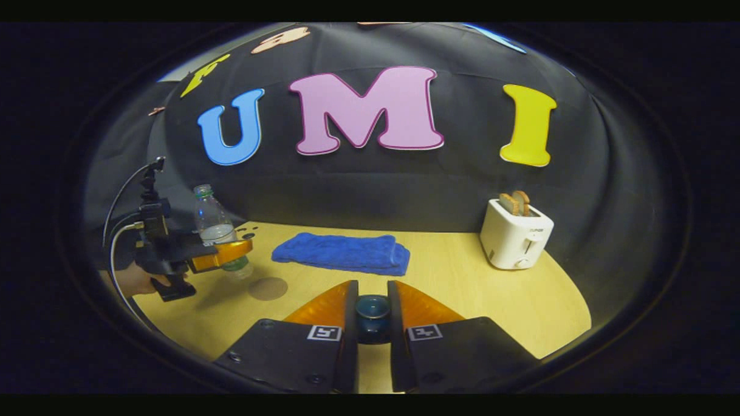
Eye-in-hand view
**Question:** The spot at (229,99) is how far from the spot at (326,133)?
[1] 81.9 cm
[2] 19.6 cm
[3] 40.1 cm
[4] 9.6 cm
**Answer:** 3

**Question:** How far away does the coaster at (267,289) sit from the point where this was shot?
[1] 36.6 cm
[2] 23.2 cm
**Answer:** 1

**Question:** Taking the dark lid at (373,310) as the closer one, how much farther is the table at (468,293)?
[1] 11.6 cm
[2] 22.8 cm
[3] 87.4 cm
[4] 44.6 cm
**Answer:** 2

